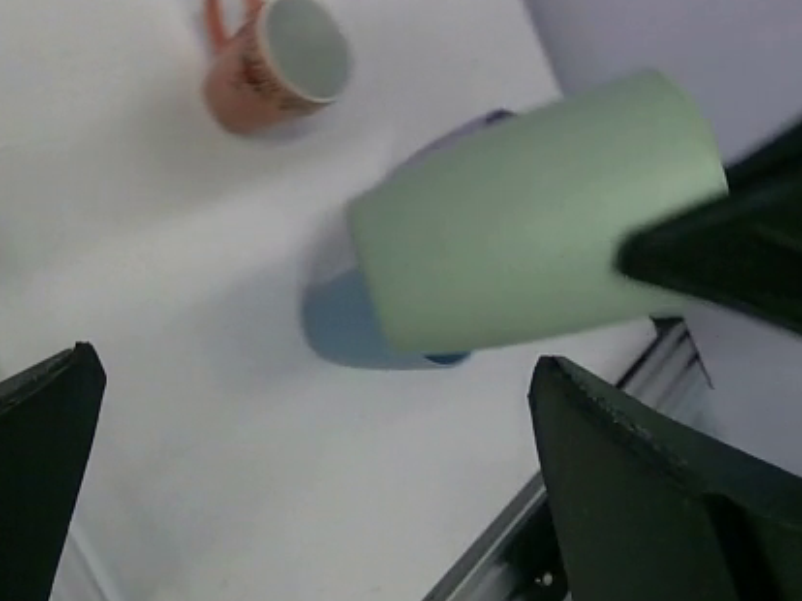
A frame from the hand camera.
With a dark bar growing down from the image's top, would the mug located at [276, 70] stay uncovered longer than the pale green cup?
no

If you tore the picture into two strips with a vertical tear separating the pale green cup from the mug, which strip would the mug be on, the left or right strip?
left

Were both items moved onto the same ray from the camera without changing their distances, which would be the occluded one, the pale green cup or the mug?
the mug

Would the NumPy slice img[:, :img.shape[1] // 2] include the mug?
yes

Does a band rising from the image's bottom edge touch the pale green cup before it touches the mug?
yes

